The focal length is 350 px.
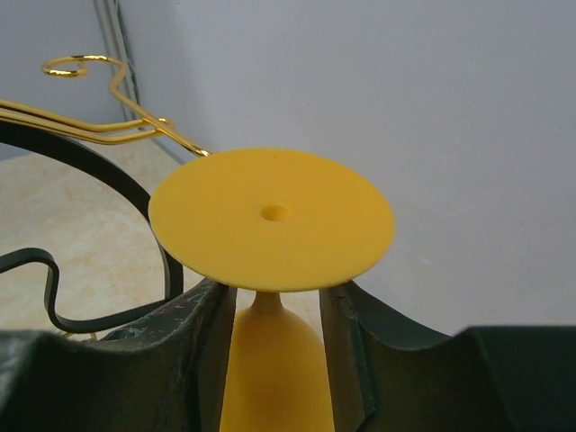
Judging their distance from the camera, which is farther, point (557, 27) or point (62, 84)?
point (62, 84)

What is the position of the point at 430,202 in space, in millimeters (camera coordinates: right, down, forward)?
(125, -15, 309)

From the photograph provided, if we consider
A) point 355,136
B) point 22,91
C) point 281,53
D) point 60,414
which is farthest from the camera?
point 22,91

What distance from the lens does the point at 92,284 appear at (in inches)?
16.24

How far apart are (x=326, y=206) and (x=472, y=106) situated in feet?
0.663

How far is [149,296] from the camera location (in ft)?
1.314

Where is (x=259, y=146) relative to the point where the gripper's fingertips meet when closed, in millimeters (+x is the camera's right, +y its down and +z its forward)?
(-36, -121, 343)

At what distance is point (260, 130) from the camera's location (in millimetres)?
475

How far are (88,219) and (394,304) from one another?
17.19 inches

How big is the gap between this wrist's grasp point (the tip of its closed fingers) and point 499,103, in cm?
19.7

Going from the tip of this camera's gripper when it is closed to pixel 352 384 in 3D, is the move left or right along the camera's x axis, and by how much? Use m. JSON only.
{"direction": "right", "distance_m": 0.018}

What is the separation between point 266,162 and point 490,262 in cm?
24.0

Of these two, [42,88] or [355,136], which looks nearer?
[355,136]

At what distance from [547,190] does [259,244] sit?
230 mm

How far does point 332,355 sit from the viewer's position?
0.357 ft

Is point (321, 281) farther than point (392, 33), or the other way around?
point (392, 33)

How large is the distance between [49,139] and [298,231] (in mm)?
121

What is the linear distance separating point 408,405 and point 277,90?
1.332 feet

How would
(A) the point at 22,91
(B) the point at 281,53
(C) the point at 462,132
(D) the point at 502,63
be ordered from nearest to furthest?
(D) the point at 502,63
(C) the point at 462,132
(B) the point at 281,53
(A) the point at 22,91

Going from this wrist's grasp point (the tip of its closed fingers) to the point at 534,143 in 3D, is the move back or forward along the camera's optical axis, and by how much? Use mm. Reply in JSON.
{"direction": "forward", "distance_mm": 80}

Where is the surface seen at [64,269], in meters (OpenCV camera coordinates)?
(-0.276, 0.062, 0.430)

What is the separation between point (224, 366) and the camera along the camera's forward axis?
0.112 metres

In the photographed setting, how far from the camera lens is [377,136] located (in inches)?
12.88

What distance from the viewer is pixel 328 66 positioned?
13.41 inches

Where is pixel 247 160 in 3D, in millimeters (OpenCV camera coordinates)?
(-14, -21, 125)

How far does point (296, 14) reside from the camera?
0.347 metres

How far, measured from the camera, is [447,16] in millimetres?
240
